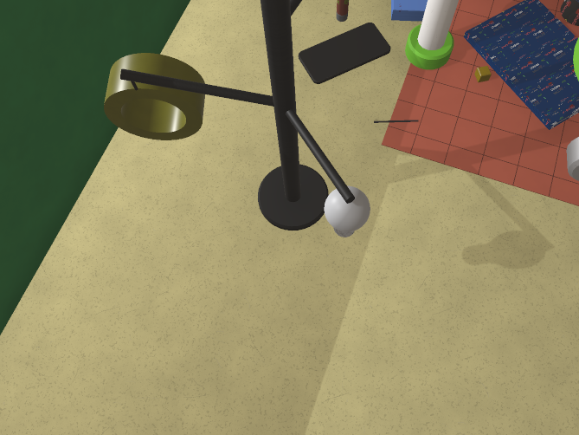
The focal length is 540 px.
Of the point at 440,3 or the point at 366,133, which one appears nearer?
the point at 440,3

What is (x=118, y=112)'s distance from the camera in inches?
24.94

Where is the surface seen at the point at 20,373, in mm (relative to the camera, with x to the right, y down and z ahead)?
(-381, 221, 771)

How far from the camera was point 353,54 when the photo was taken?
93.8cm

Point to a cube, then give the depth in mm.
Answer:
(483,74), 897 mm

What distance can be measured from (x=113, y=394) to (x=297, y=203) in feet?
1.243

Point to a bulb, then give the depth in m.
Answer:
(347, 212), 0.542 m

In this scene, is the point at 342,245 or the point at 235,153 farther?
the point at 235,153

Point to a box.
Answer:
[408, 0]

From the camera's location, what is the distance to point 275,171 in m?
0.854

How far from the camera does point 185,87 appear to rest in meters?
0.574

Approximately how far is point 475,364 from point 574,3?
2.111 ft

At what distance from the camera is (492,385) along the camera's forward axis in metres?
0.736

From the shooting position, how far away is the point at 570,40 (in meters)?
0.920

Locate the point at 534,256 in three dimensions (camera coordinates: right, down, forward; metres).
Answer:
(0.368, 0.059, 0.799)

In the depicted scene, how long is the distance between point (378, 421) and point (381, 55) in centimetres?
60.1

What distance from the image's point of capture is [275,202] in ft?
2.738

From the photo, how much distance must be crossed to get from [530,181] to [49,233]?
2.475 ft

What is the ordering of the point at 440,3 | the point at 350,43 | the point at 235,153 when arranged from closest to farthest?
the point at 440,3, the point at 235,153, the point at 350,43

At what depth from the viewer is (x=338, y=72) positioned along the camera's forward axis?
0.925 meters
